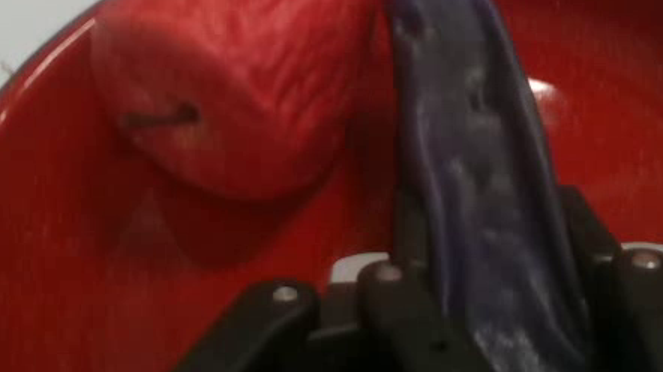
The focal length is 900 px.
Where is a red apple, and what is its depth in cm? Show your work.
Location: (233, 50)
Edges: (100, 12), (358, 89)
Size in pixels = sqrt((358 - 100)^2 + (89 - 12)^2) = 269 px
Real size: about 6.9 cm
Depth = focal length * real size / size in pixels = 900 * 6.9 / 269 = 23.1 cm
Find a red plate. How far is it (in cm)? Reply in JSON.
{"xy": [5, 315], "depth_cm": 22.1}
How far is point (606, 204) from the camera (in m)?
0.244
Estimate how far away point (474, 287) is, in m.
0.169
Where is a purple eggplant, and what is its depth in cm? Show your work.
Location: (473, 135)
Edges: (400, 145), (536, 112)
Size in pixels = sqrt((536 - 400)^2 + (145 - 112)^2) = 140 px
Real size: about 2.8 cm
Depth = focal length * real size / size in pixels = 900 * 2.8 / 140 = 18.0 cm
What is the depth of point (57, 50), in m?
0.259
